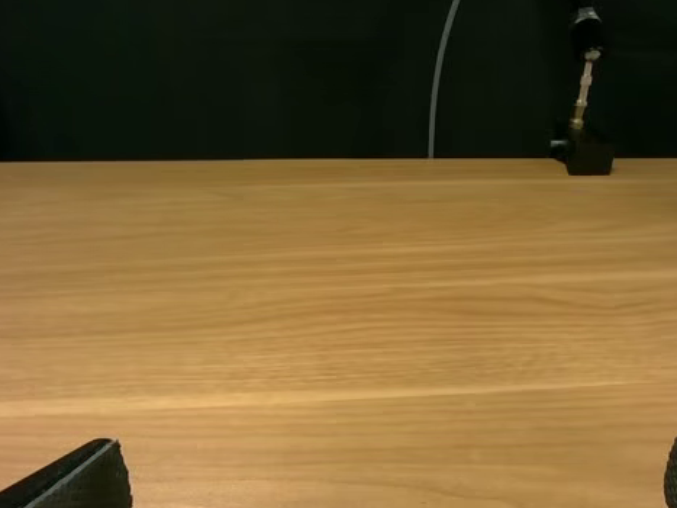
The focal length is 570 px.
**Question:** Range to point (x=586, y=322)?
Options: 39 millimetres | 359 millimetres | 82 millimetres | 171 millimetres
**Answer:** 359 millimetres

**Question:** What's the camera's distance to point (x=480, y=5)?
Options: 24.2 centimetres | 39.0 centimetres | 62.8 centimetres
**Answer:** 62.8 centimetres

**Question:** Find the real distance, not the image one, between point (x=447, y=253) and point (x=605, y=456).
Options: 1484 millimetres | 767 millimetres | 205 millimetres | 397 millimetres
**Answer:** 205 millimetres

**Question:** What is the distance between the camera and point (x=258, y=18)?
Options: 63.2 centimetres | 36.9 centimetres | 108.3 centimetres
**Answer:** 63.2 centimetres

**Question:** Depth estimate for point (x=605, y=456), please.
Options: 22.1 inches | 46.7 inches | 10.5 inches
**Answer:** 10.5 inches

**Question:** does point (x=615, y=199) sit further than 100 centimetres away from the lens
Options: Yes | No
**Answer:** No

